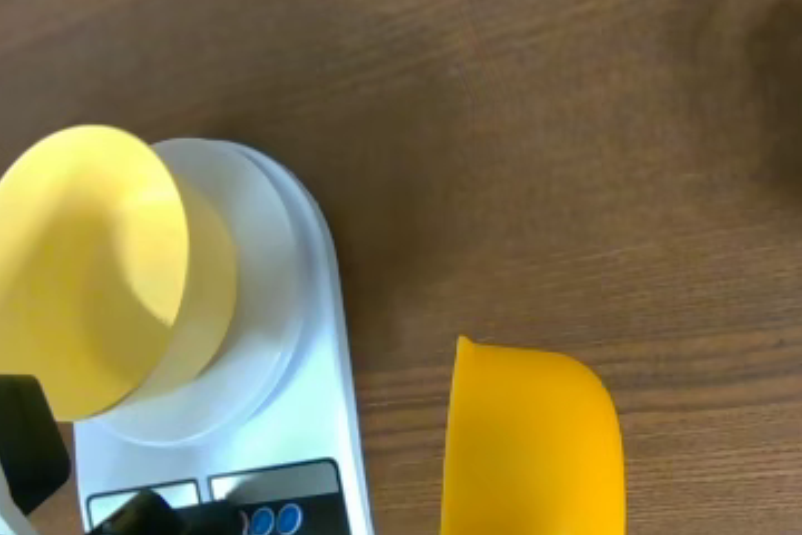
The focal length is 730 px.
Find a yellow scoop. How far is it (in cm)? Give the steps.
Location: (535, 493)
Edge pixels: (441, 509), (624, 519)
Span in the image = sqrt((624 - 441)**2 + (519 - 509)**2) = 183 px
Actual span ~ 3.1 cm
Distance = focal length * actual span / span in the image = 730 * 3.1 / 183 = 12.4 cm
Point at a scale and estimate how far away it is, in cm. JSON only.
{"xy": [243, 440], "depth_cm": 32.4}
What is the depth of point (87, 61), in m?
0.415
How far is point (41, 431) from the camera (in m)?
0.243
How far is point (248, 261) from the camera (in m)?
0.312
